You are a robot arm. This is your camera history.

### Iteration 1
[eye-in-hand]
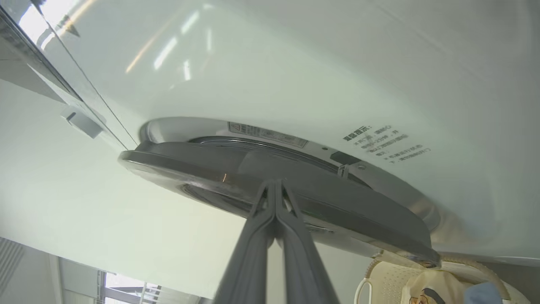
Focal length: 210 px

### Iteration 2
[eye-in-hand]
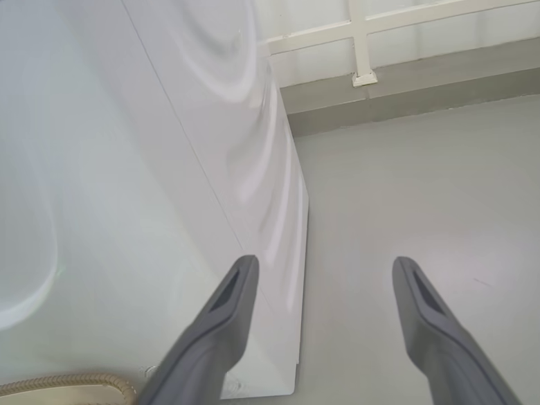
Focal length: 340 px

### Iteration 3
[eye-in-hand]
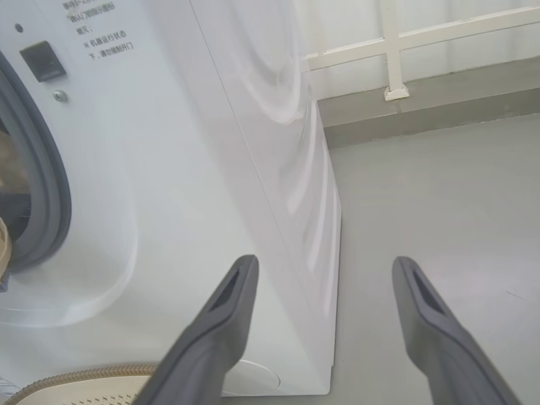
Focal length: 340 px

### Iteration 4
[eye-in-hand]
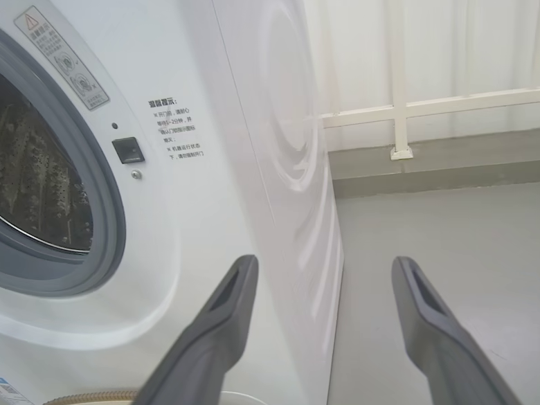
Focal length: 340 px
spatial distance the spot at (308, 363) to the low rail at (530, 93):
1075 mm
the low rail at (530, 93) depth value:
975 mm
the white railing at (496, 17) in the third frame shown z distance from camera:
913 mm
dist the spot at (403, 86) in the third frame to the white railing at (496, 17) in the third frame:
296 mm
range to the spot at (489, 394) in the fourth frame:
56 mm
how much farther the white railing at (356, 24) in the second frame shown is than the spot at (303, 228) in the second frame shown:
341 mm
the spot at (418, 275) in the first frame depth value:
444 mm
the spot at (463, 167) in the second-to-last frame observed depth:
775 mm
